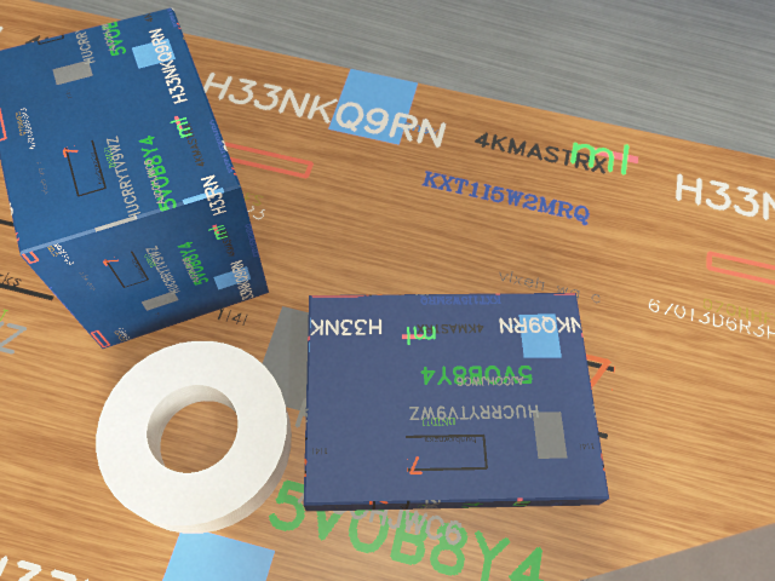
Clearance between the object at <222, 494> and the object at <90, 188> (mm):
17mm
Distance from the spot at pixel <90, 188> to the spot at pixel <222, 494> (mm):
110mm
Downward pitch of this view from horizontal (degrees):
63 degrees
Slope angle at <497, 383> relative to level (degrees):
0 degrees
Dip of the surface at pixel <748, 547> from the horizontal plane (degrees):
90 degrees
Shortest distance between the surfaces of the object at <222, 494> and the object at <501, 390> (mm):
6mm
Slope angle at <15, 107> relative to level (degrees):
0 degrees
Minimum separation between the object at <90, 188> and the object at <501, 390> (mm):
19mm
